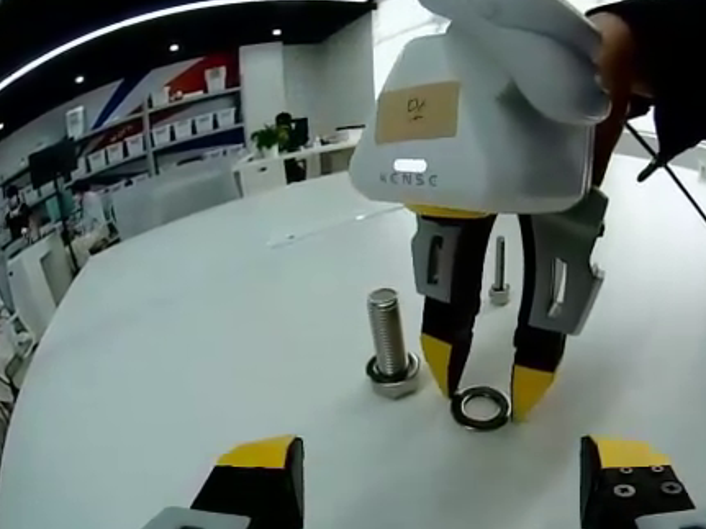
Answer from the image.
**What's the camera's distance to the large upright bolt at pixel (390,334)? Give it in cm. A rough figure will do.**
19

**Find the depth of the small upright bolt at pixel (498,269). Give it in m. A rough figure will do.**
0.28

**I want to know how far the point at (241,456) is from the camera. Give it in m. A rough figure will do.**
0.09

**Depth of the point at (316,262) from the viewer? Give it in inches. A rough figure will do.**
17

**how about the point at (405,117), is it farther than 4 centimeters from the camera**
Yes

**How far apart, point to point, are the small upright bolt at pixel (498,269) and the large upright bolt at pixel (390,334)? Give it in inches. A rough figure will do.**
5

